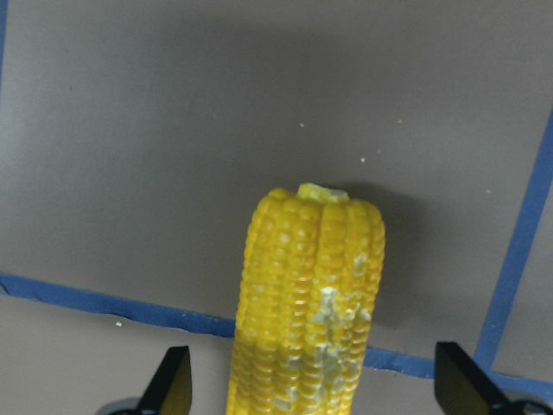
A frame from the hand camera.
- Determine whether the spot at pixel 154,338 is located at a distance greater than 10 cm from the camera. Yes or no?
- yes
- What is the distance between the camera and the spot at pixel 384,141?
- 17.2 cm
- Need depth of the spot at pixel 412,349 from the camera.
- 19.2 cm
- How far does the camera sit from the spot at pixel 424,66?
- 16.7 cm
- What's the distance to the spot at pixel 441,111 from the camera position?
- 17.1 cm
- Can you tell how far the spot at pixel 294,114 is from the camera?
- 16.9 cm
- how far away is the spot at pixel 222,345 from the camera in this shot
- 19.0 cm
- Based on this photo, what's the distance between the spot at pixel 412,349 and the spot at pixel 424,66?
- 12.8 cm
